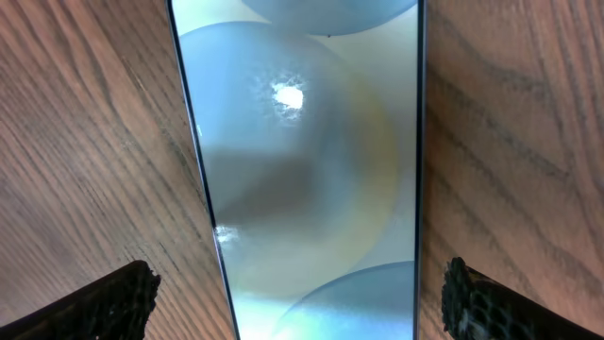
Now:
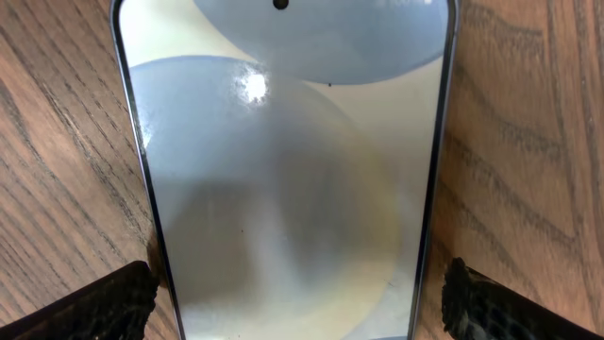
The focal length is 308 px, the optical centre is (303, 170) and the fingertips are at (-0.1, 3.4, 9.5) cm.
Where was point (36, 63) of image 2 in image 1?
[118, 40]
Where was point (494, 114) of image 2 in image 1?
[479, 58]
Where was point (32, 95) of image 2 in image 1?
[115, 67]
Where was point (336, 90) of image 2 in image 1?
[334, 40]
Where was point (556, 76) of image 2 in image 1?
[532, 22]
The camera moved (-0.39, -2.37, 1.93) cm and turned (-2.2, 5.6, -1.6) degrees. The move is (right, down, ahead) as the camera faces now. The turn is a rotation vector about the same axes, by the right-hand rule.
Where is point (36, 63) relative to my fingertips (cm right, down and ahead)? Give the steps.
Match in image 1: (118, 40)
Lens distortion: small
With the camera's turn undone = (118, 40) rotated by (2.2, -5.6, 1.6) degrees = (75, 10)
Parallax in y = 10 − 63 = -53 px
Pixels from centre = 10 − 170 = -160 px
Depth = (focal length × move down − pixels from centre × move ahead) ÷ parallax = (308 × (-2.37) − (-160) × 1.93) ÷ (-53) = (-729.96 − (-308.8)) ÷ (-53) = -421.16 ÷ (-53) = 7.9 cm
Right of the camera = (x − centre x) × depth ÷ focal length = (36 − 303) × 7.9 ÷ 308 = -6.8 cm
Down from the camera = (y − centre y) × depth ÷ focal length = (63 − 170) × 7.9 ÷ 308 = -2.7 cm
From the fingertips = (right, down, depth) − fingertips = (-6.8, -2.7, 7.9) − (-0.1, 3.4, 9.5) = (-6.7, -6.1, -1.6) cm
Would closing now pinch that exact spot? no
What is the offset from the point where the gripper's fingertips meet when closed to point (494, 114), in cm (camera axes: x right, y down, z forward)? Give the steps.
Match in image 1: (479, 58)
Lens distortion: small
With the camera's turn undone = (479, 58) rotated by (2.2, -5.6, 1.6) degrees = (446, 55)
Parallax in y = 55 − 114 = -59 px
Pixels from centre = 55 − 170 = -115 px
Depth = (focal length × move down − pixels from centre × move ahead) ÷ parallax = (308 × (-2.37) − (-115) × 1.93) ÷ (-59) = (-729.96 − (-221.95)) ÷ (-59) = -508.01 ÷ (-59) = 8.6 cm
Right of the camera = (x − centre x) × depth ÷ focal length = (494 − 303) × 8.6 ÷ 308 = 5.3 cm
Down from the camera = (y − centre y) × depth ÷ focal length = (114 − 170) × 8.6 ÷ 308 = -1.6 cm
From the fingertips = (right, down, depth) − fingertips = (5.3, -1.6, 8.6) − (-0.1, 3.4, 9.5) = (5.4, -5.0, -0.9) cm
Would closing now pinch that exact spot? no
